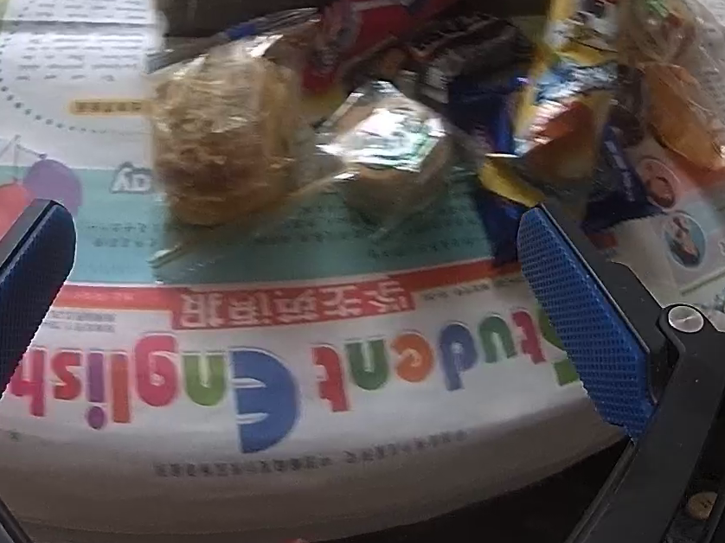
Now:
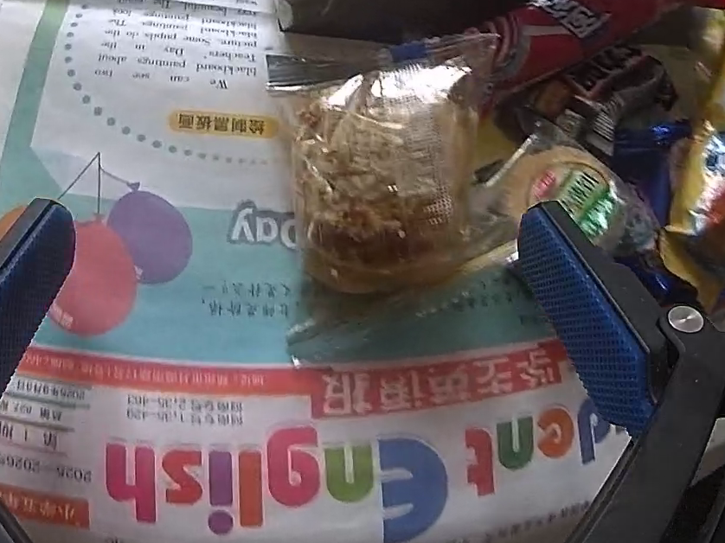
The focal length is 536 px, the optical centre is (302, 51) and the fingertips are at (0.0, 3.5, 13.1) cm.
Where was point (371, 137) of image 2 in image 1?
[200, 93]
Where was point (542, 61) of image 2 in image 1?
[375, 31]
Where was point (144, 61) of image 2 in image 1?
[53, 67]
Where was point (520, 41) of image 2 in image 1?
[350, 16]
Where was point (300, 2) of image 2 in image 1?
[168, 9]
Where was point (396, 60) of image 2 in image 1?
[231, 38]
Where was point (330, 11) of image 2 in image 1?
[196, 15]
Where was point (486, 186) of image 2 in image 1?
[318, 134]
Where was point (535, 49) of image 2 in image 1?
[366, 21]
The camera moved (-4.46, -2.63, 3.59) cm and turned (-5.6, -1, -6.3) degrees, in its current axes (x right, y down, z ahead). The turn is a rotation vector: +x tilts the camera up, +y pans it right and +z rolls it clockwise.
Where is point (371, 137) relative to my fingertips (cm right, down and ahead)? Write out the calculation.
Same point in image 1: (200, 93)
Lens distortion: small
Without the rotation = (200, 93) rotated by (5.6, 1, 6.3) degrees = (209, 30)
Disparity in x = 209 - 371 = -162 px
Pixels from centre = 209 - 302 = -93 px
Depth = (focal length * move right - pixels from centre * move ahead) / disparity = (536 * (-4.46) - (-93) * 3.59) / (-162) = (-2390.56 - (-333.87)) / (-162) = -2056.69 / (-162) = 12.7 cm
Right of the camera = (x - centre x) * depth / focal length = (371 - 302) * 12.7 / 536 = 1.6 cm
Down from the camera = (y - centre y) * depth / focal length = (137 - 51) * 12.7 / 536 = 2.0 cm
From the fingertips = (right, down, depth) - fingertips = (1.6, 2.0, 12.7) - (0.0, 3.5, 13.1) = (1.6, -1.5, -0.4) cm
Between the fingers? maybe
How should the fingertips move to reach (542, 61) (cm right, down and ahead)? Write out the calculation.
Same point in image 1: (375, 31)
Lens distortion: too large to triangulate
Estimated depth ≈ 15.6 cm
Right of the camera ≈ 7.5 cm
Down from the camera ≈ 0.3 cm
From the fingertips = (right, down, depth) - fingertips = (7.5, 0.3, 15.6) - (0.0, 3.5, 13.1) = (7.5, -3.2, 2.5) cm
Between the fingers? no
